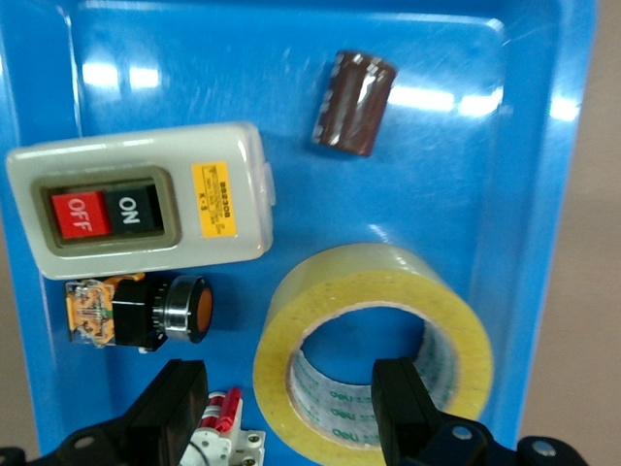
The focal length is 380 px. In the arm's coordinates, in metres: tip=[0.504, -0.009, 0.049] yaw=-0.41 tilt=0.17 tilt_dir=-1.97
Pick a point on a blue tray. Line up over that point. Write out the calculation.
Blue tray: pixel (543, 194)
Going straight down, the gripper lands at: (291, 365)
Gap right in the image ≈ 0.120 m
Gap up in the image ≈ 0.075 m
Image right, in the arm's axes = (cos(yaw), sin(yaw)) = (cos(-0.41), sin(-0.41)) = (0.917, -0.399)
Image up, in the arm's axes = (-sin(yaw), cos(yaw)) = (0.399, 0.917)
Move = gap right · image right + gap up · image up = 0.120 · (0.917, -0.399) + 0.075 · (0.399, 0.917) = (0.140, 0.021) m
Goal = tip + move = (0.504, -0.009) + (0.140, 0.021) = (0.644, 0.012) m
Distance to move = √(0.140² + 0.021²) = 0.142 m
Lined up to begin with (within 0.02 m)? 0.142 ≥ 0.02, so no
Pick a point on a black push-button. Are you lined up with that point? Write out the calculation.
Black push-button: pixel (160, 308)
Going straight down, the gripper lands at: (291, 365)
Gap right in the image ≈ -0.066 m
Gap up in the image ≈ 0.021 m
Image right, in the arm's axes = (cos(yaw), sin(yaw)) = (cos(-0.41), sin(-0.41)) = (0.917, -0.399)
Image up, in the arm's axes = (-sin(yaw), cos(yaw)) = (0.399, 0.917)
Move = gap right · image right + gap up · image up = -0.066 · (0.917, -0.399) + 0.021 · (0.399, 0.917) = (-0.052, 0.046) m
Goal = tip + move = (0.504, -0.009) + (-0.052, 0.046) = (0.452, 0.037) m
Distance to move = √((-0.052)² + 0.046²) = 0.069 m
Lined up (within 0.02 m)? 0.069 ≥ 0.02, so no
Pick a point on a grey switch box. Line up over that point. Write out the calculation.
Grey switch box: pixel (146, 209)
Going straight down, the gripper lands at: (291, 365)
Gap right in the image ≈ -0.055 m
Gap up in the image ≈ 0.076 m
Image right, in the arm's axes = (cos(yaw), sin(yaw)) = (cos(-0.41), sin(-0.41)) = (0.917, -0.399)
Image up, in the arm's axes = (-sin(yaw), cos(yaw)) = (0.399, 0.917)
Move = gap right · image right + gap up · image up = -0.055 · (0.917, -0.399) + 0.076 · (0.399, 0.917) = (-0.020, 0.092) m
Goal = tip + move = (0.504, -0.009) + (-0.020, 0.092) = (0.484, 0.083) m
Distance to move = √((-0.020)² + 0.092²) = 0.094 m
Lined up to begin with (within 0.02 m)? 0.094 ≥ 0.02, so no
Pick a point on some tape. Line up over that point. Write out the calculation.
Tape: pixel (374, 280)
Going straight down, the gripper lands at: (291, 365)
Gap right in the image ≈ 0.038 m
Gap up in the image ≈ 0.041 m
Image right, in the arm's axes = (cos(yaw), sin(yaw)) = (cos(-0.41), sin(-0.41)) = (0.917, -0.399)
Image up, in the arm's axes = (-sin(yaw), cos(yaw)) = (0.399, 0.917)
Move = gap right · image right + gap up · image up = 0.038 · (0.917, -0.399) + 0.041 · (0.399, 0.917) = (0.051, 0.022) m
Goal = tip + move = (0.504, -0.009) + (0.051, 0.022) = (0.555, 0.013) m
Distance to move = √(0.051² + 0.022²) = 0.056 m
Lined up to begin with (within 0.02 m)? 0.056 ≥ 0.02, so no
